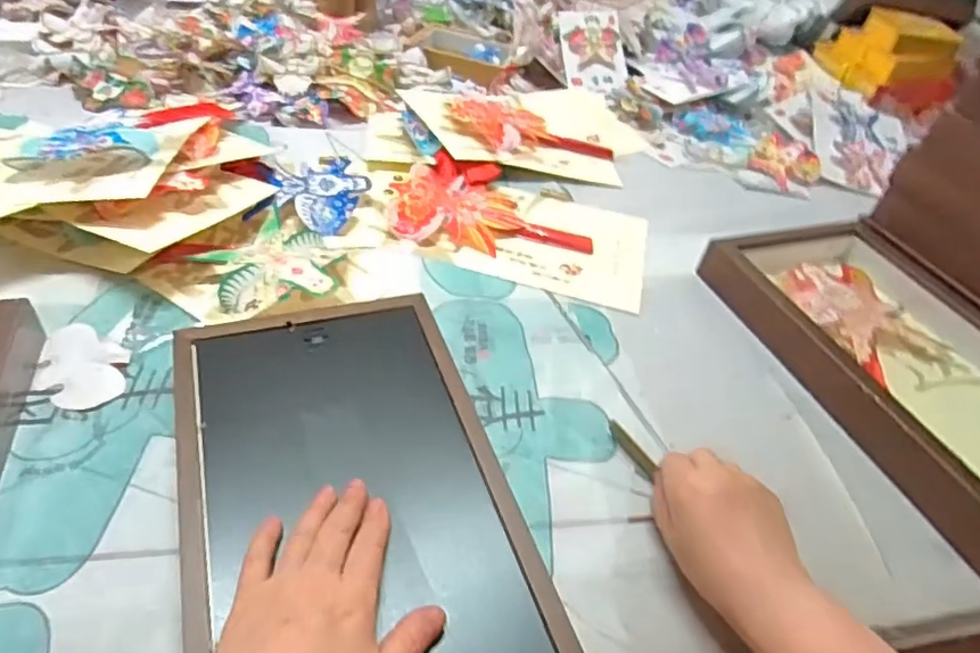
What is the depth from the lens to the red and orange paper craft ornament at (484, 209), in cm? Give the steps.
Opposite edges: (388, 210), (591, 239)
Real size across the line of sight ≈ 23.2 cm
Size in the image = √((591 - 388)² + (239 - 210)²) = 205 px
Focal length ≈ 630 px
Distance from the camera = focal length · real size / size in the image = 630 · 23.2 / 205 = 71.3 cm
